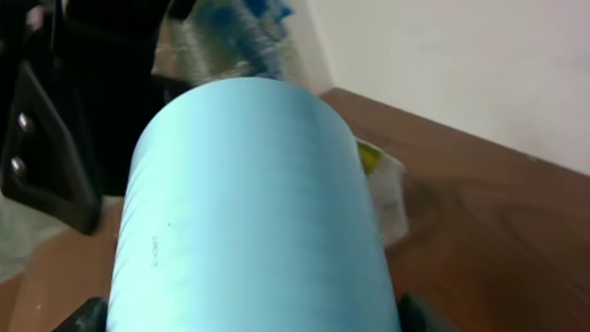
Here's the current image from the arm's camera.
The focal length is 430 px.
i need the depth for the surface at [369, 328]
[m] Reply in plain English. The surface at [369, 328] has a depth from the camera of 0.078m.
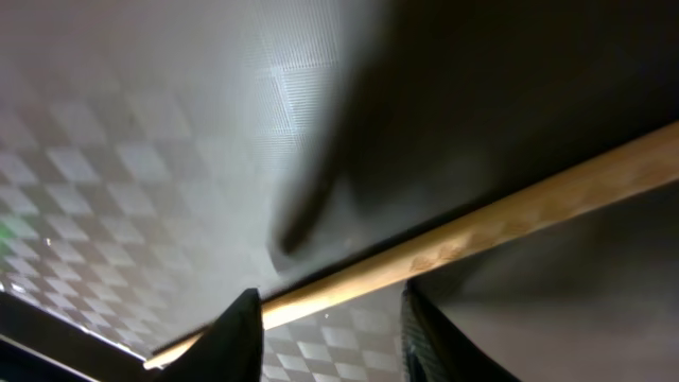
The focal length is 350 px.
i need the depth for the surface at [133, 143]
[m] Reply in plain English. The surface at [133, 143] has a depth from the camera of 0.082m.
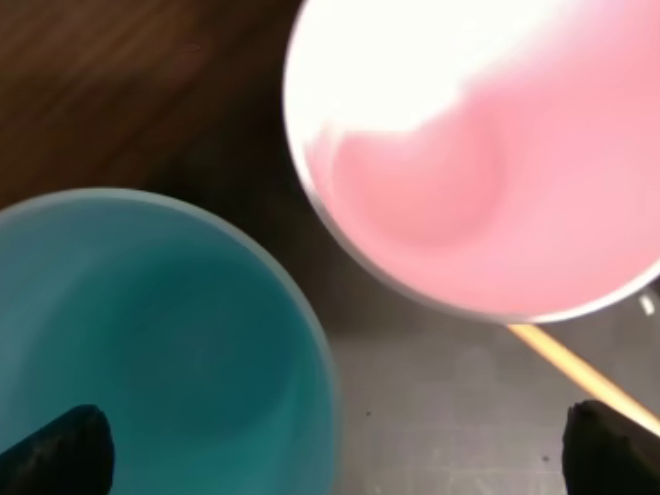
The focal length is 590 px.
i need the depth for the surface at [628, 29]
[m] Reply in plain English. The surface at [628, 29] has a depth from the camera of 0.102m.
